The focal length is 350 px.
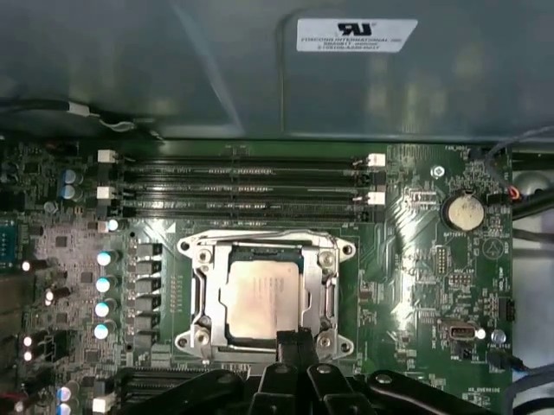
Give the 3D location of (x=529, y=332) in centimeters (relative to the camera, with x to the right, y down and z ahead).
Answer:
(15.6, 7.5, 20.8)

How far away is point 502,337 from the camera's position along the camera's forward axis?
193mm

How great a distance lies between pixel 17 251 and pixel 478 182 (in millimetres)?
274

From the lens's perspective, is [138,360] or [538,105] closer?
[538,105]

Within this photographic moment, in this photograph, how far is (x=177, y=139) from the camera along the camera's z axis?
0.670ft

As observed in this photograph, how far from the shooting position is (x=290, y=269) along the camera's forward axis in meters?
0.191

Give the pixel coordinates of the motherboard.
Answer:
[424,285]

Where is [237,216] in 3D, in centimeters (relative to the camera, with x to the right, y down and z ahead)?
(-2.2, 0.3, 19.8)

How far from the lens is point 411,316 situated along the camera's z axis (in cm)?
19.7

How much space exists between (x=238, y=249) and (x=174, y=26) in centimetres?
12.7

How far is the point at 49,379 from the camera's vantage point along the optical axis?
0.197 metres

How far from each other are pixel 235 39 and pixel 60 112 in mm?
112

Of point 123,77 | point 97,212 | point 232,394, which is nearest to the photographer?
point 232,394

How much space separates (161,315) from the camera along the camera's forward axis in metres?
0.199

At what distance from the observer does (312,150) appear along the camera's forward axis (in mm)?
199

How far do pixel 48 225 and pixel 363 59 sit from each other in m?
0.197

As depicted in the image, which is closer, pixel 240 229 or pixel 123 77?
pixel 123 77

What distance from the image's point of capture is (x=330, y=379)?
0.106 meters
